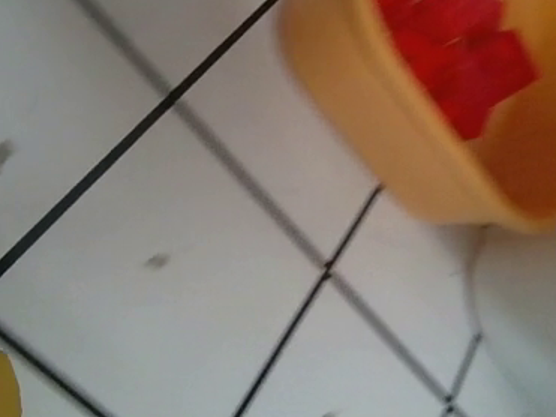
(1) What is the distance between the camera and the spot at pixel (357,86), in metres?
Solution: 0.234 metres
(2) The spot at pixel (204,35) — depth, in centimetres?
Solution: 24.1 centimetres
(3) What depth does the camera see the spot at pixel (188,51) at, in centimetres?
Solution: 23.5 centimetres
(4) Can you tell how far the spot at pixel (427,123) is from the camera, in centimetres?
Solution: 21.8 centimetres
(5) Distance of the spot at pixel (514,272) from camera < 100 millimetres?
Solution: no
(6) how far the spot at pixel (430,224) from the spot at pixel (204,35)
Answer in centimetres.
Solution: 15.0 centimetres
